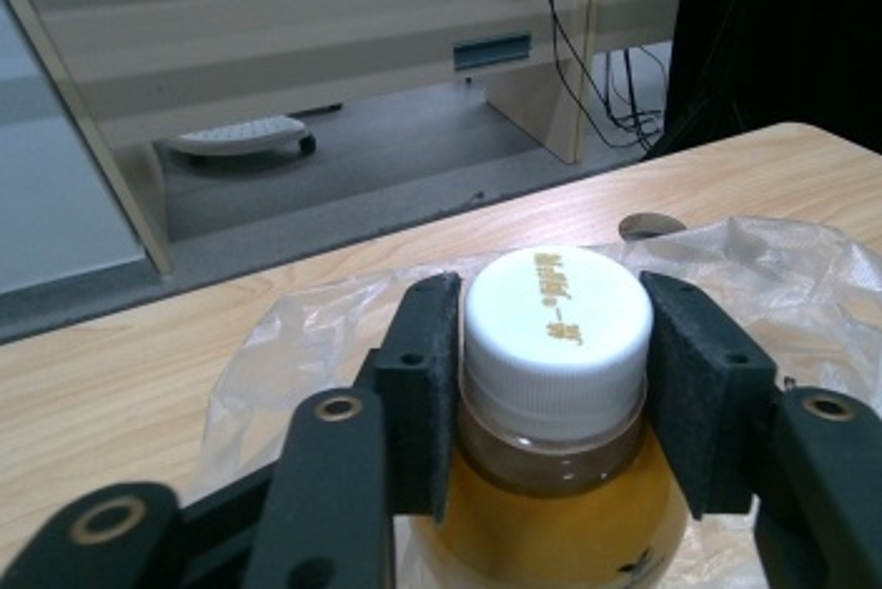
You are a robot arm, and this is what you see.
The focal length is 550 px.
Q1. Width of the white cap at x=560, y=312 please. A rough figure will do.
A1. 1 inch.

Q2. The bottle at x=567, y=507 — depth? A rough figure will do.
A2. 3 inches.

